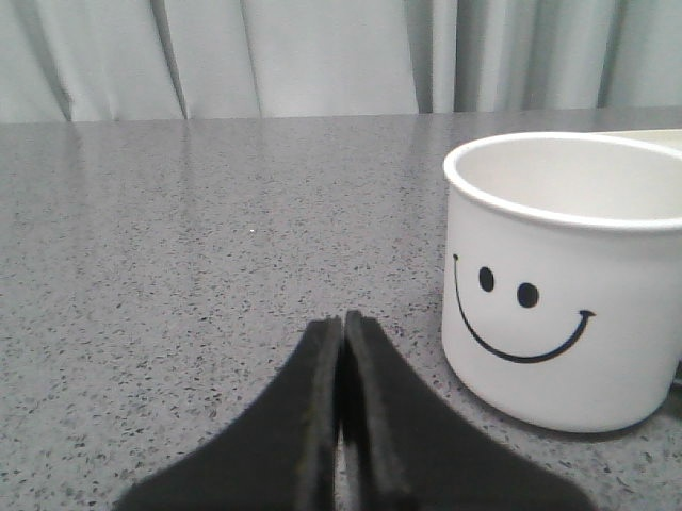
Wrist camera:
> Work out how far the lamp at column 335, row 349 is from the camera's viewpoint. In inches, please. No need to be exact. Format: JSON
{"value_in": null}
